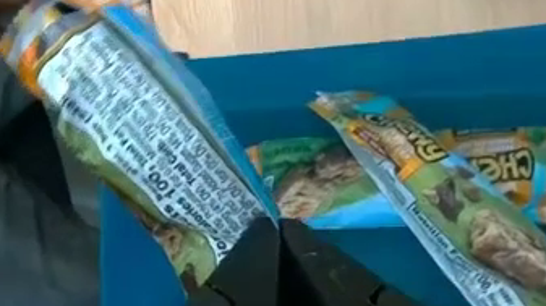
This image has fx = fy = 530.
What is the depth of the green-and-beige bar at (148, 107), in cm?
11.7
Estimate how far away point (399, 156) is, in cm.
18.1
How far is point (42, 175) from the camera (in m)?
0.65
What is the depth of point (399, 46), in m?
0.17
